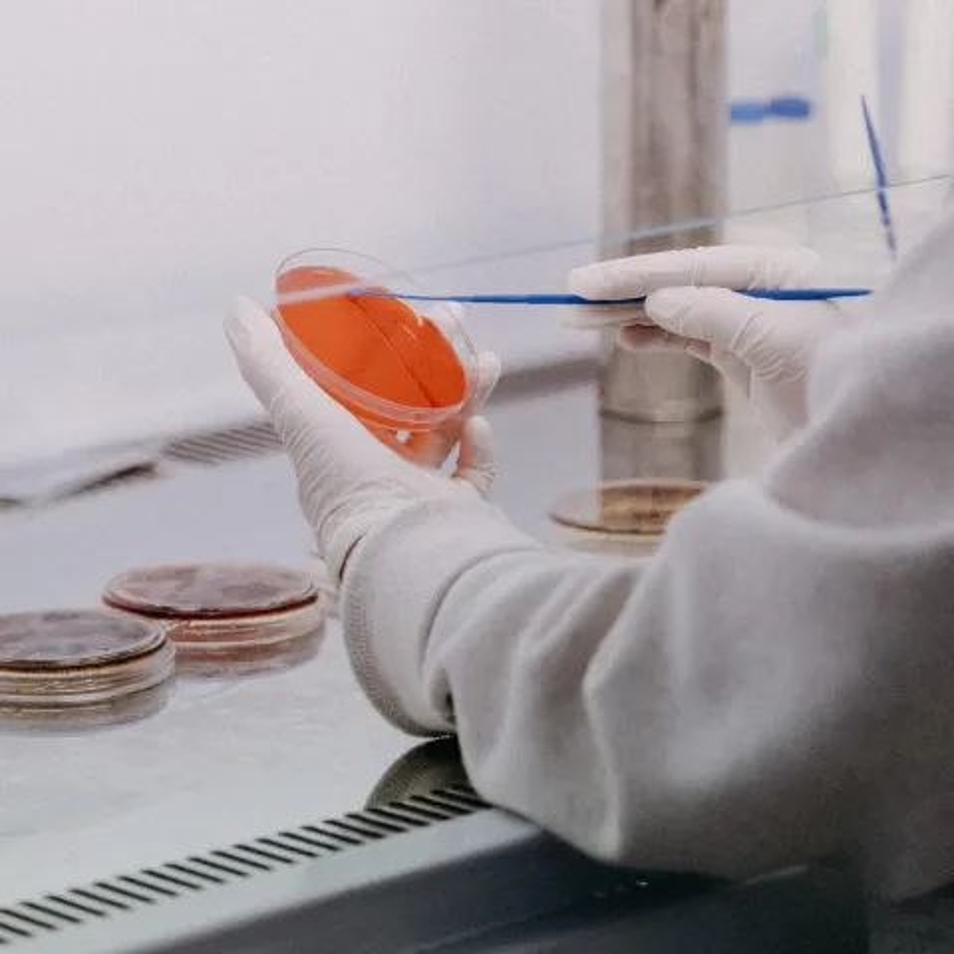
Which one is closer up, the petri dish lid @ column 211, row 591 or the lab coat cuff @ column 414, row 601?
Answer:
the lab coat cuff
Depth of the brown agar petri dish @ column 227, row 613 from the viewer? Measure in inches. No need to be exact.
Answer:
43 in
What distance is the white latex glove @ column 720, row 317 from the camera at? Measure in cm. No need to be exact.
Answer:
116 cm
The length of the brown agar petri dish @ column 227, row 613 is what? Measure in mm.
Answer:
88 mm
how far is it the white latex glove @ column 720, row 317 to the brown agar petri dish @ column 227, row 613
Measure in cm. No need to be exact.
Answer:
25 cm
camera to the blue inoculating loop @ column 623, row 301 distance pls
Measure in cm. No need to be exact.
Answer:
118 cm
